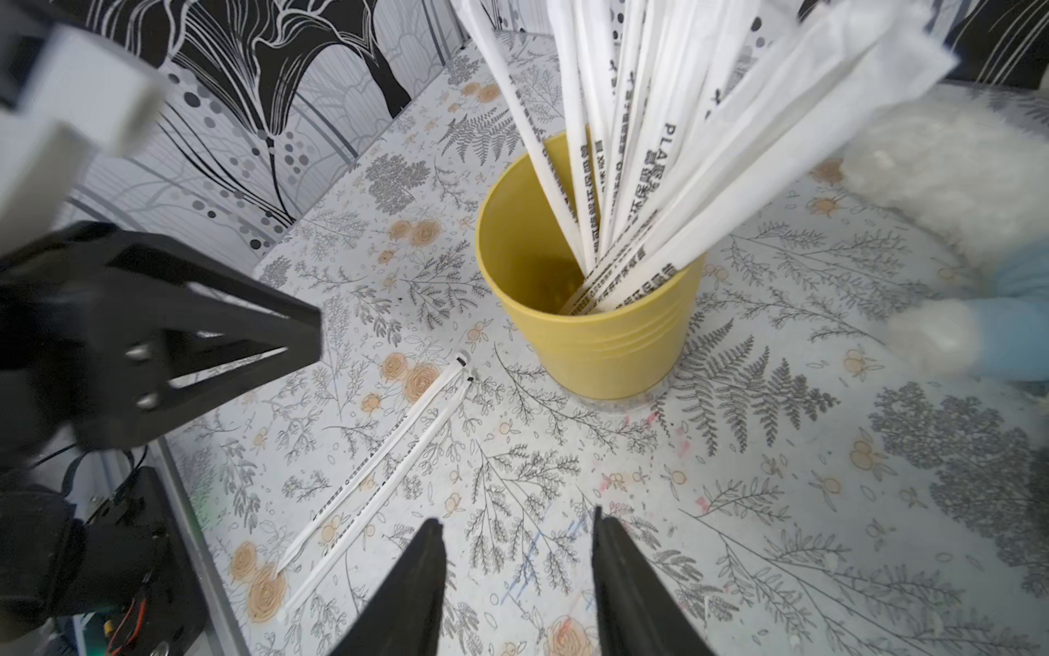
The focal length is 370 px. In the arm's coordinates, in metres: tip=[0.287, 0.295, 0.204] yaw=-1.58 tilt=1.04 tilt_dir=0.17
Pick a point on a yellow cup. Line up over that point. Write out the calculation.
Yellow cup: pixel (610, 353)
Spot straight below the gripper: (600, 557)
Gap right in the image ≈ 0.025 m
Gap up in the image ≈ 0.079 m
Image right, in the arm's axes = (cos(yaw), sin(yaw)) = (cos(-1.58), sin(-1.58)) = (-0.009, -1.000)
Image up, in the arm's axes = (-sin(yaw), cos(yaw)) = (1.000, -0.009)
Move = gap right × image right + gap up × image up = 0.025 × (-0.009, -1.000) + 0.079 × (1.000, -0.009) = (0.079, -0.026) m
Goal = tip + move = (0.287, 0.295) + (0.079, -0.026) = (0.366, 0.269) m
Distance to move = √(0.079² + (-0.026)²) = 0.083 m
Lined up to begin with (within 0.02 m)? 0.083 ≥ 0.02, so no
